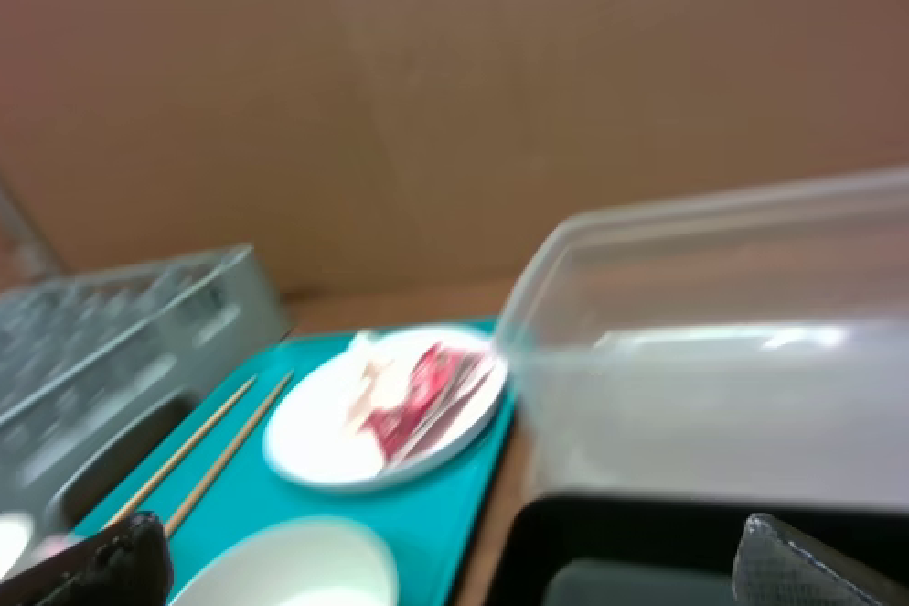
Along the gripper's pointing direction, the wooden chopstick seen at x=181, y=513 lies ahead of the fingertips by 25.4 centimetres.
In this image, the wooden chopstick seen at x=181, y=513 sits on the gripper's left.
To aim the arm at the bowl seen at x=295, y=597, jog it 8.2 centimetres left and 18.5 centimetres down.
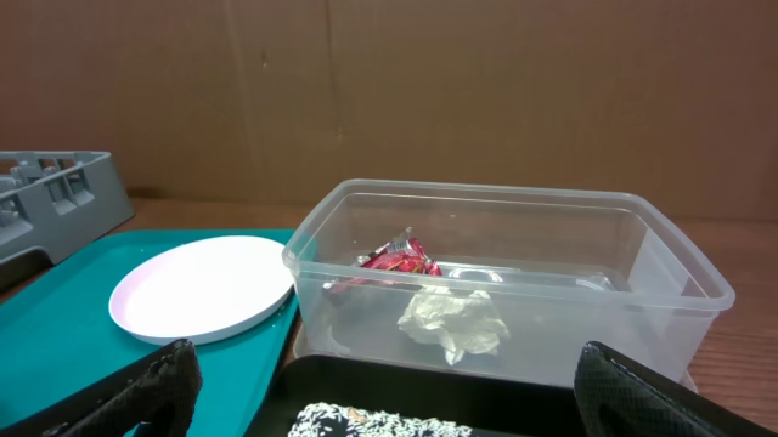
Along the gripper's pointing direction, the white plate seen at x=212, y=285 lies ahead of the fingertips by 29.0 centimetres.
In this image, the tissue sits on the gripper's right.
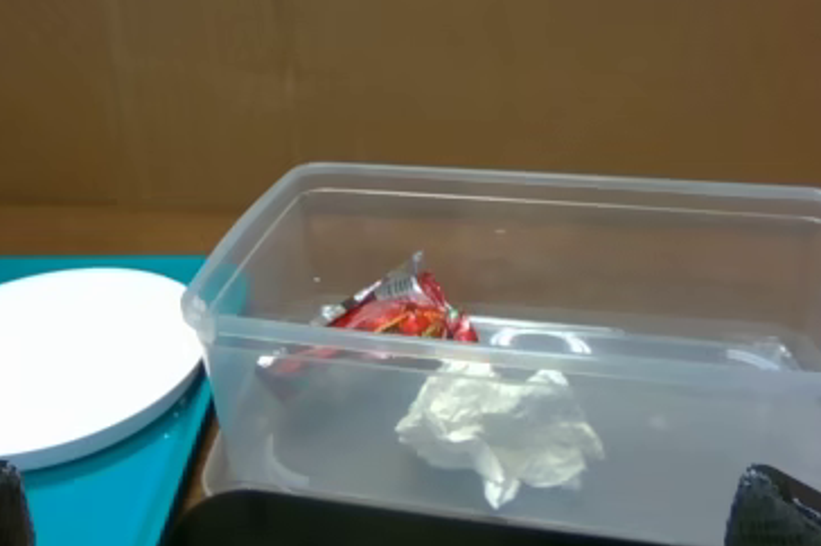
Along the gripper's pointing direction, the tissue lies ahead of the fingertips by 16.7 centimetres.
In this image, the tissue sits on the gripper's right.
